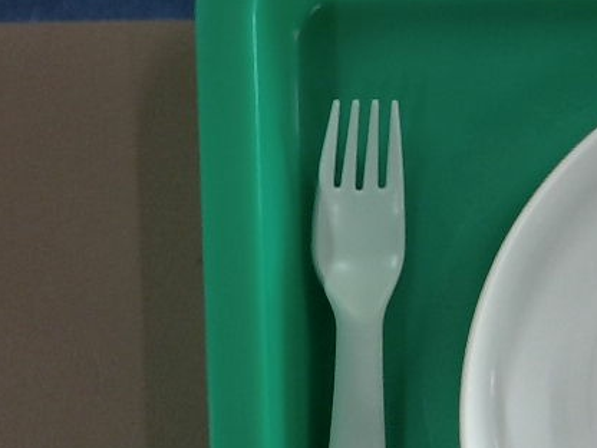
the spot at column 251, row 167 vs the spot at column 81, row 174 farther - The spot at column 81, row 174.
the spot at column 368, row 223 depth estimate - 0.179 metres.
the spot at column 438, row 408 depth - 0.187 metres.
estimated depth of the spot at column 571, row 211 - 0.177 metres.
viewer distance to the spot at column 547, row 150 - 0.186 metres.
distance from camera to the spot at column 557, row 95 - 0.185 metres.
